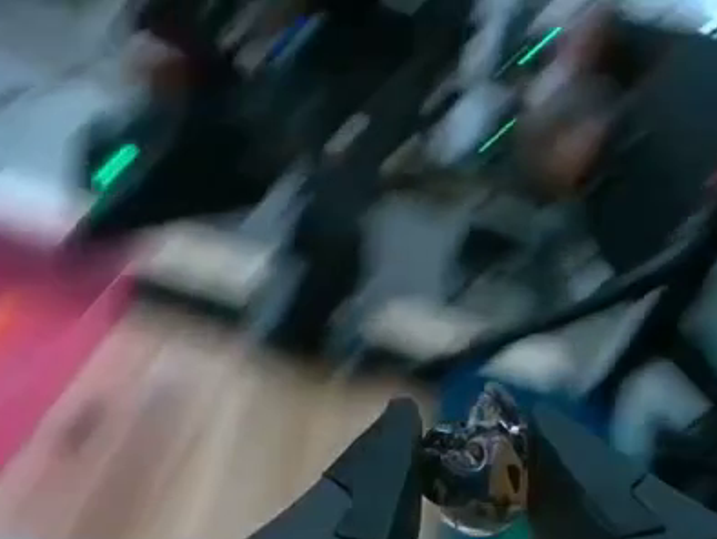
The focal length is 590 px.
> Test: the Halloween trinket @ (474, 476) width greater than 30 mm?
No
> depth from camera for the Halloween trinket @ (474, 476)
3.6 in
